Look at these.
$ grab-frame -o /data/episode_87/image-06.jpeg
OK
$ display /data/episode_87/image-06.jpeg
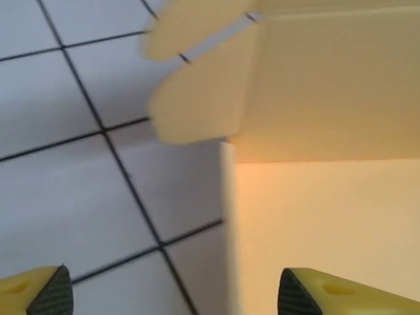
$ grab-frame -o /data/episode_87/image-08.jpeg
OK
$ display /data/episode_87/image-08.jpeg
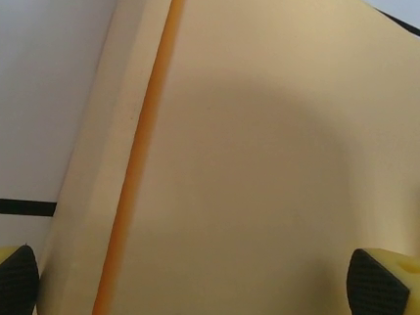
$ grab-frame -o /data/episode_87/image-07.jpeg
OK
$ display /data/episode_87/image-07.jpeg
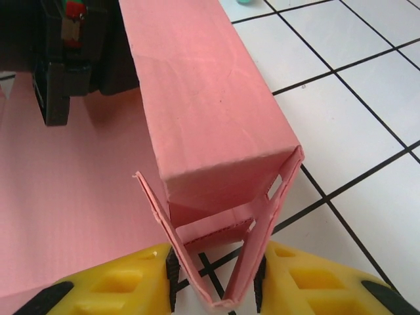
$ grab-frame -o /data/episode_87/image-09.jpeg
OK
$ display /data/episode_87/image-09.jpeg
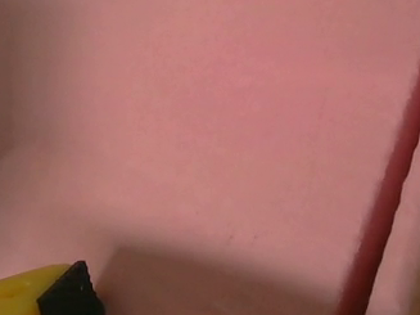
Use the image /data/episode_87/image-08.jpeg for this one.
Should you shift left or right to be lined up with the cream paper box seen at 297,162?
I'm going with right.
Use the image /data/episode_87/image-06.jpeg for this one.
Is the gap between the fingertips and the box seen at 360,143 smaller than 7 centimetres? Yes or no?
No
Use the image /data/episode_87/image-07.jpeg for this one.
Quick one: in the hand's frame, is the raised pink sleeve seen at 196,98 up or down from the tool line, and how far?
Jog 5.5 centimetres up.
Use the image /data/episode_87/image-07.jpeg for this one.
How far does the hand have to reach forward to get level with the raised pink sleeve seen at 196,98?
Approximately 0.8 centimetres.
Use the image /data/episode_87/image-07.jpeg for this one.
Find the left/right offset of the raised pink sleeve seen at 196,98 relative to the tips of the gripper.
Around 0.6 centimetres left.
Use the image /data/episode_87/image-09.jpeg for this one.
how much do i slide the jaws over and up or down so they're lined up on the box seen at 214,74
Just 1.0 centimetres left and 3.3 centimetres up.
